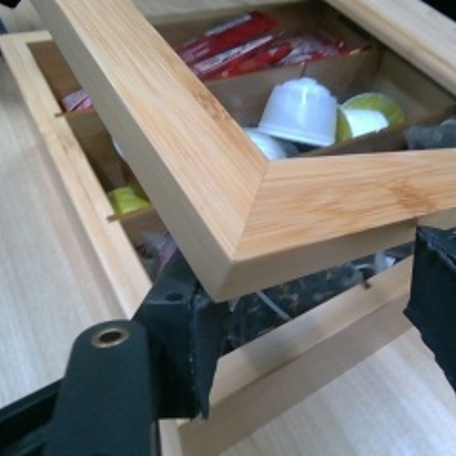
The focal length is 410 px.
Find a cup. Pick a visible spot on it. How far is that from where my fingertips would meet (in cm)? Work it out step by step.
Where the fingertips would meet: pixel (316, 252), depth ≈ 11.2 cm
Cup: pixel (297, 120), depth ≈ 22.6 cm
Ahead = object depth − fingertip depth = 22.6 − 11.2 = 11.4 cm
Right of the fingertips ≈ -0.2 cm
Down from the fingertips ≈ -6.5 cm
Total distance = √(ahead² + right² + down²) = √(11.4² + (-0.2)² + (-6.5)²) = 13.1 cm
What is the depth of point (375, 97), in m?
0.268
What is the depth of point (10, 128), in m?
0.279
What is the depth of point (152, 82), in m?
0.105
